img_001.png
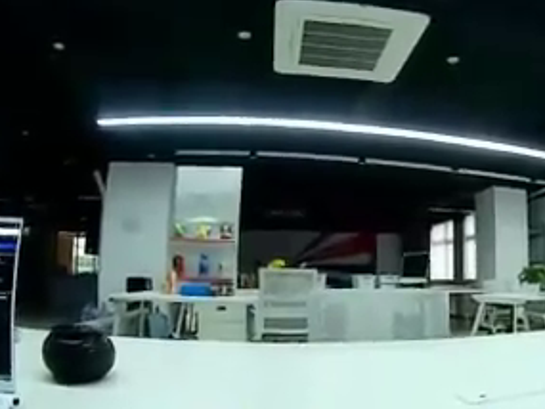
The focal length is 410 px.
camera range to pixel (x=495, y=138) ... 3.95 m
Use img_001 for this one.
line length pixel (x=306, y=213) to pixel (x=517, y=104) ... 3.00 m
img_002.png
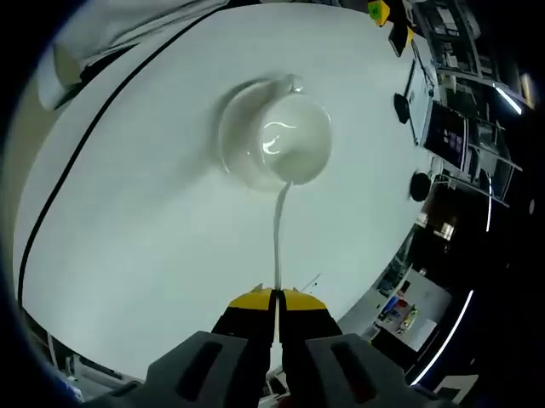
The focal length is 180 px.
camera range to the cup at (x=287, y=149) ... 0.22 m
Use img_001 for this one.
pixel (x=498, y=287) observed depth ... 4.54 m
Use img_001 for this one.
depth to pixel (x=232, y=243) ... 4.23 m
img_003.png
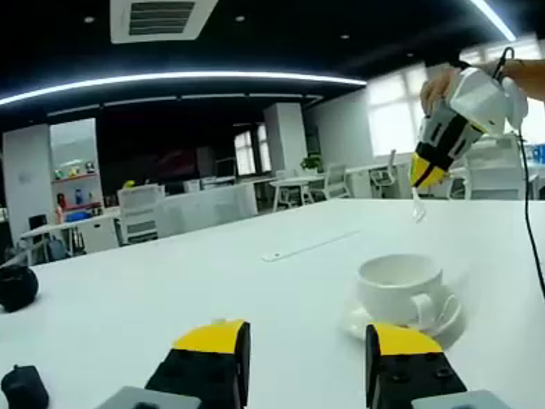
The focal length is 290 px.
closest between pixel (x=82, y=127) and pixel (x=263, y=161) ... pixel (x=82, y=127)
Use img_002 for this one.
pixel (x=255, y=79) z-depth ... 0.19 m
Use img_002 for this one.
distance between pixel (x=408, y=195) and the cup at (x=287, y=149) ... 0.74 m
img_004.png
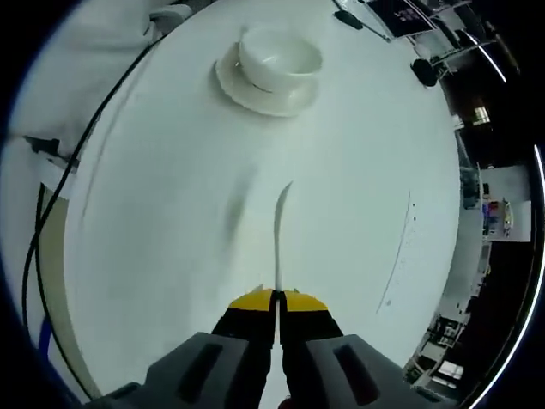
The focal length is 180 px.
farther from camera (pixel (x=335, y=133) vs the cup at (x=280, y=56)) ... pixel (x=335, y=133)
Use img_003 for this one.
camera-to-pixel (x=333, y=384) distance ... 0.23 m
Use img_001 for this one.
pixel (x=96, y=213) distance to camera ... 5.36 m
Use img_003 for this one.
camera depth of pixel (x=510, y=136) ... 1.41 m
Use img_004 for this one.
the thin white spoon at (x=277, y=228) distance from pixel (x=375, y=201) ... 0.19 m
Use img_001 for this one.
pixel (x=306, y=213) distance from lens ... 5.32 m
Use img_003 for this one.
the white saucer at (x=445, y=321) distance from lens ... 0.25 m
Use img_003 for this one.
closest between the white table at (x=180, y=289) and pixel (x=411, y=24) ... the white table at (x=180, y=289)
